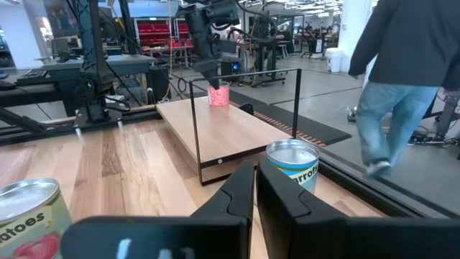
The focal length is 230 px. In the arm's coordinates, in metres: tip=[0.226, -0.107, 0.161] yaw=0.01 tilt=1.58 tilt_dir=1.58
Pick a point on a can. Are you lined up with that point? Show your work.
Can: pixel (36, 220)
Where the gripper would land if lowered vertically: below the image
Error right in the image ≈ -0.201 m
Error up in the image ≈ 0.079 m
Image right, in the arm's axes = (cos(yaw), sin(yaw)) = (cos(0.01), sin(0.01)) = (1.000, 0.010)
Image up, in the arm's axes = (-sin(yaw), cos(yaw)) = (-0.010, 1.000)
Move = error right × image right + error up × image up = -0.201 × (1.000, 0.010) + 0.079 × (-0.010, 1.000) = (-0.202, 0.077) m
Goal = tip + move = (0.226, -0.107) + (-0.202, 0.077) = (0.024, -0.030) m
Distance to move = √((-0.202)² + 0.077²) = 0.216 m
Lined up (within 0.02 m)? 0.216 ≥ 0.02, so no
